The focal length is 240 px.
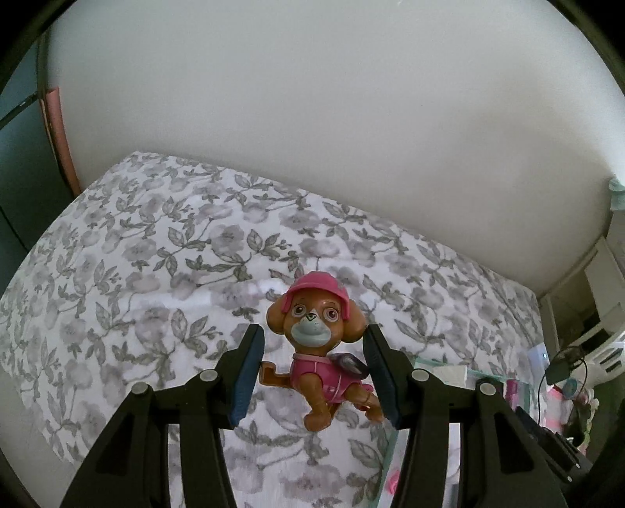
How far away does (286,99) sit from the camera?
0.396 m

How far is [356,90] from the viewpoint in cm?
34.7

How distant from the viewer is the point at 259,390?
26.2 cm

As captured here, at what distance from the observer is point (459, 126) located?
326mm

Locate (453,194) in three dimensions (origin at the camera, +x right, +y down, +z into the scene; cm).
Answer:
(30.1, -15.7, 42.8)

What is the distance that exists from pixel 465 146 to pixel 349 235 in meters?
0.298

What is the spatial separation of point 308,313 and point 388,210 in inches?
18.23

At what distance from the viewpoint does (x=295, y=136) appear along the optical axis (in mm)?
451

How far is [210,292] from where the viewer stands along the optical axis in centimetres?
31.6

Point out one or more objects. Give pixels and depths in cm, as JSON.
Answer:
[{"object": "pink-helmeted plastic puppy figurine", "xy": [316, 344], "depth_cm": 10.1}, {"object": "floral bedspread", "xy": [156, 254], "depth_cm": 34.9}]

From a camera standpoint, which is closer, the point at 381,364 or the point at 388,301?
the point at 381,364

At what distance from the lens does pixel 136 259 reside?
0.335 m

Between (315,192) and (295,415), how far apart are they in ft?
1.467

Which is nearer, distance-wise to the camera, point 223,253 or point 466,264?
point 223,253

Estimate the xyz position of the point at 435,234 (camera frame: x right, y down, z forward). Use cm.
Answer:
(29.1, -8.0, 50.6)

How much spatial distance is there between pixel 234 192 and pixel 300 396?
0.404 meters

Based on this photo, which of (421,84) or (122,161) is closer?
(421,84)

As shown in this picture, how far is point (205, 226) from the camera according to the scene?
401 millimetres
